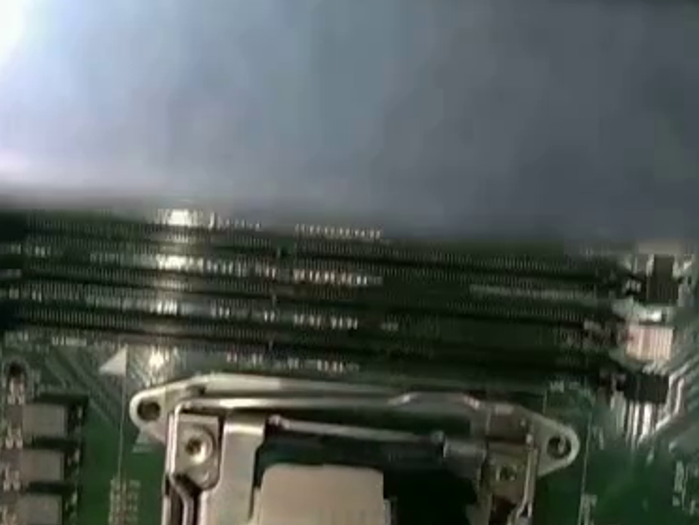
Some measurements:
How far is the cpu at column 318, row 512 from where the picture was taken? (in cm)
It's 17.0 centimetres away.

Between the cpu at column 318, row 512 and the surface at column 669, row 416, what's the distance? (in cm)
It comes to 8.4 centimetres.

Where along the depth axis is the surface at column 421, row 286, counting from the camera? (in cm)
The camera is 16.9 centimetres from the surface at column 421, row 286.

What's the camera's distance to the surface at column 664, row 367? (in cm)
The depth is 17.0 centimetres.

